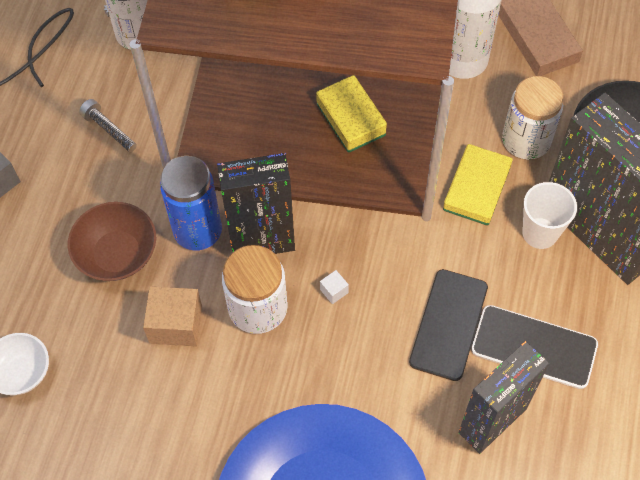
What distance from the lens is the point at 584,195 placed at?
1.404 metres

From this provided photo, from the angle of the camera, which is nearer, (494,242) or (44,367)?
(44,367)

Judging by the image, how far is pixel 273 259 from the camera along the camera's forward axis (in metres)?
1.348

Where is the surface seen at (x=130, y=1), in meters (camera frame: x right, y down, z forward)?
(-0.267, -0.335, 1.535)

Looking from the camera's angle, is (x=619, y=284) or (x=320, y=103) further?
(x=320, y=103)

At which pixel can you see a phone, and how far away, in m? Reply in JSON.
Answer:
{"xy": [448, 325], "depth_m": 1.420}

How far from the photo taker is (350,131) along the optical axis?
1518mm

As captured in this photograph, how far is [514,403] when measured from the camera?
1.252 m

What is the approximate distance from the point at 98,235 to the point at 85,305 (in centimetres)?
10.2

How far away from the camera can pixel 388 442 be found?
1.342 metres

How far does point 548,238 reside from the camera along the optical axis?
1439mm

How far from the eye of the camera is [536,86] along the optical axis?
1.463 m

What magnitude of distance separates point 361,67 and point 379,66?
20 mm

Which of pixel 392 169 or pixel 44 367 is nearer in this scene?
pixel 44 367

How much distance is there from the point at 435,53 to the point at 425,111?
1.107 ft

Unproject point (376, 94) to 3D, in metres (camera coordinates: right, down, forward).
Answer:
(0.082, -0.211, 1.584)

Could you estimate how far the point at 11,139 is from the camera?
1567 mm

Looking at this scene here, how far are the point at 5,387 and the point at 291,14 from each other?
1.944 feet
